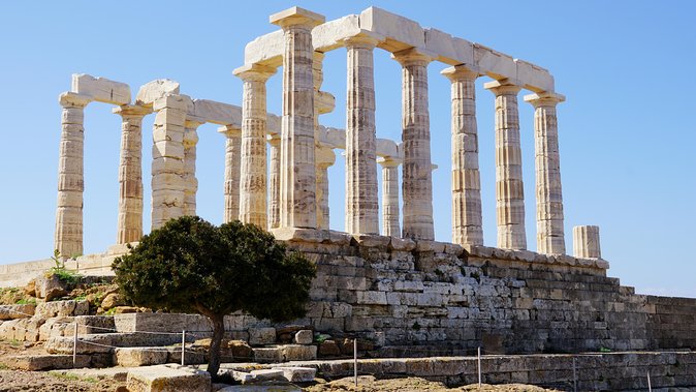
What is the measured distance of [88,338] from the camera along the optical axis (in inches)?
824

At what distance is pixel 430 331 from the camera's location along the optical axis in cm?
2922

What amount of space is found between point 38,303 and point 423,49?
1506 centimetres

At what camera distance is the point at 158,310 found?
23.0m

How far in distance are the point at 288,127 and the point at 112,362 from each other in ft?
33.4

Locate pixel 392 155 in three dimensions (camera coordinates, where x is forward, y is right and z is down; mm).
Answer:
(45500, 2218, -1989)

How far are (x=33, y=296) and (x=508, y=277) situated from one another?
1616cm

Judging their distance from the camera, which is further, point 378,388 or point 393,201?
point 393,201

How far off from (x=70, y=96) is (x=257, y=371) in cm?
2041

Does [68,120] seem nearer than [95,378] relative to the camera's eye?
No

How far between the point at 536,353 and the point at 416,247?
19.3 feet

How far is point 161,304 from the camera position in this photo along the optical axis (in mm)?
18781

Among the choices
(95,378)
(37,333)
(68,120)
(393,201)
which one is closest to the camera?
(95,378)

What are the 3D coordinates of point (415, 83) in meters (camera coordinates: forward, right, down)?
(31.62, 2.32, -3.86)

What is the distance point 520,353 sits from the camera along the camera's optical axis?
31344 millimetres

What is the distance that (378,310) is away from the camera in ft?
91.7

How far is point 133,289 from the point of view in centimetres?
1878

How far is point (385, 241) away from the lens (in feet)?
95.1

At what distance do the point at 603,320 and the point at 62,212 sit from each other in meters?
21.7

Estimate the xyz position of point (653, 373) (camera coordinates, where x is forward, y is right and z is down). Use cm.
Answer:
(3153, 1044, 608)

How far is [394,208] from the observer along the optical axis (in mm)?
44625

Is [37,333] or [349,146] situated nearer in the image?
[37,333]

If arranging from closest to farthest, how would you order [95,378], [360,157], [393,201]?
[95,378], [360,157], [393,201]
